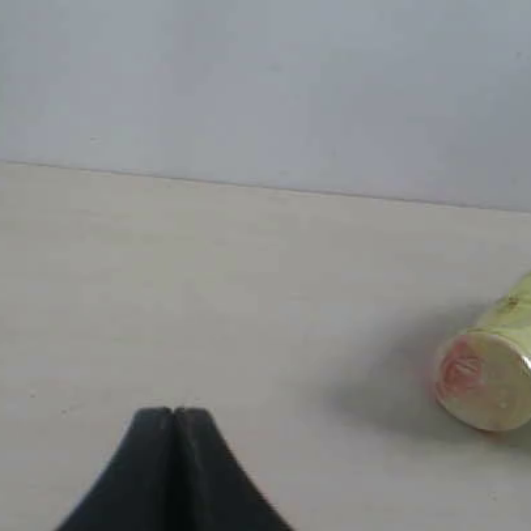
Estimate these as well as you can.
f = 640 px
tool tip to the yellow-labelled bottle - 32 cm
